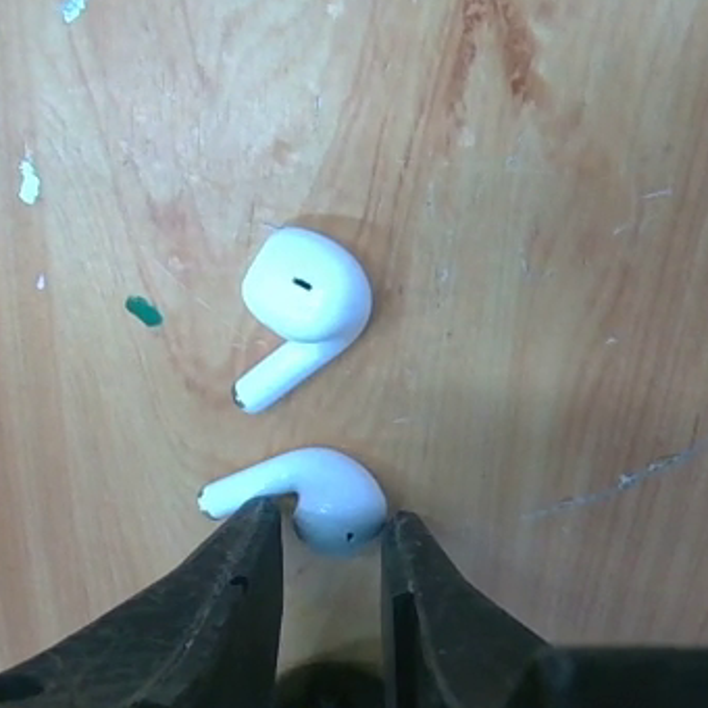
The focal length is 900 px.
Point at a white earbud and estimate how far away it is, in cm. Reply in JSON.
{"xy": [309, 292], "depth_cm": 12.4}
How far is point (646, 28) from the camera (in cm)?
11.1
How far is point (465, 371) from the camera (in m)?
0.137
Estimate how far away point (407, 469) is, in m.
0.147
